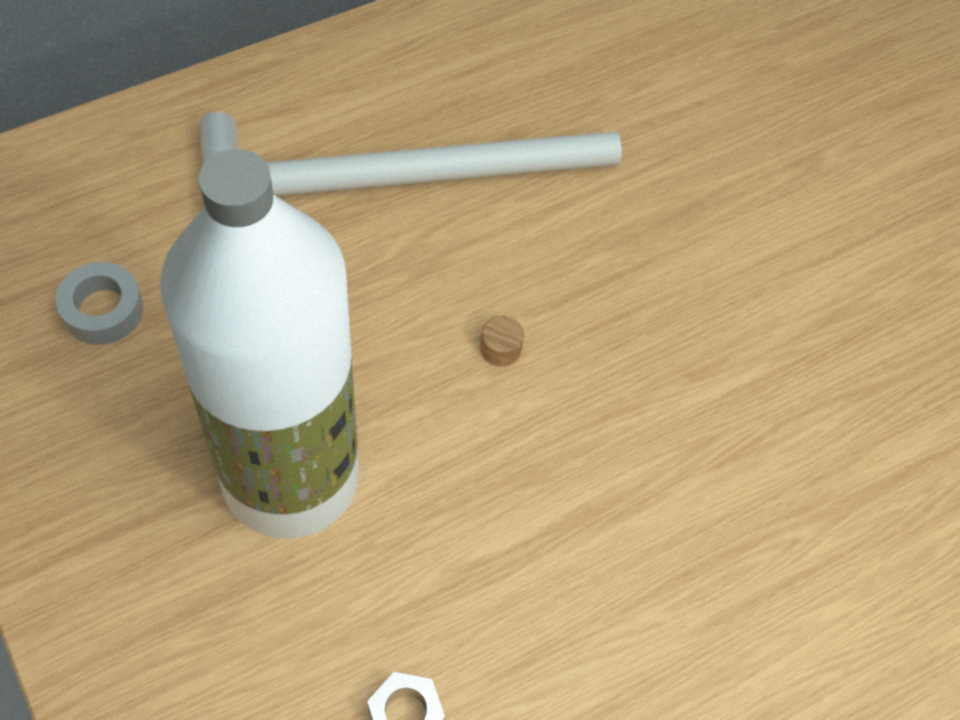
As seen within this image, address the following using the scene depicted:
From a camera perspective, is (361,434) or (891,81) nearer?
(361,434)

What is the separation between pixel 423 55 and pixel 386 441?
1.100 feet

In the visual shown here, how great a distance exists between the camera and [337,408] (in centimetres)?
66.7

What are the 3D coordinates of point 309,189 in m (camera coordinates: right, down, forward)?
(-0.122, -0.122, 0.892)

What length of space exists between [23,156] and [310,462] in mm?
382

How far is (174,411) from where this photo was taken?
81.6 cm

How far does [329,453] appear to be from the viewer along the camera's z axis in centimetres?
69.9

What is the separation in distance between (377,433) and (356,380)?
1.65 inches

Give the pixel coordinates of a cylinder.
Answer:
(501, 341)

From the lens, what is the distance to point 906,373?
33.94 inches

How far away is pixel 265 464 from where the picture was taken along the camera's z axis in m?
0.680

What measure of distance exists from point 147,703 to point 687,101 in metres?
0.589

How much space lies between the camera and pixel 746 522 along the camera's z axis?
0.801 metres

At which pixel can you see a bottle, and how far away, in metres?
[266, 349], 0.574 metres

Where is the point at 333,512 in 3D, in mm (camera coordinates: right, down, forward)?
(-91, 94, 772)

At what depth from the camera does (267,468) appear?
685 millimetres

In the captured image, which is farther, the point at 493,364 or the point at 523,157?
the point at 523,157

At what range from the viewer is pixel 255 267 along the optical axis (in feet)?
1.807
